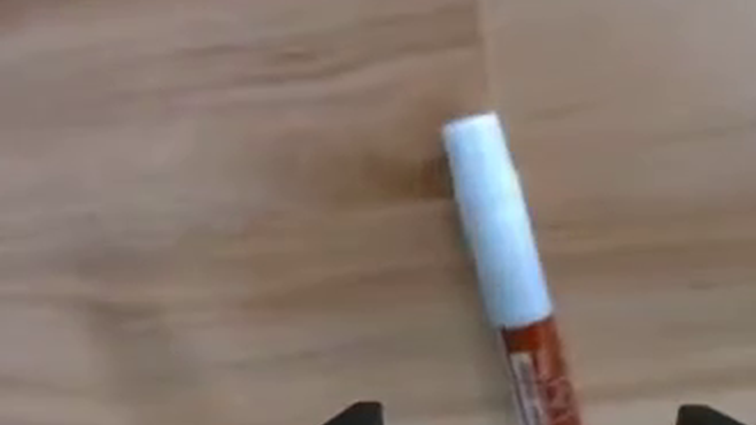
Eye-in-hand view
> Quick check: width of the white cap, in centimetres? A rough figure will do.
1
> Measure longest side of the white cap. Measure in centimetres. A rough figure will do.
3
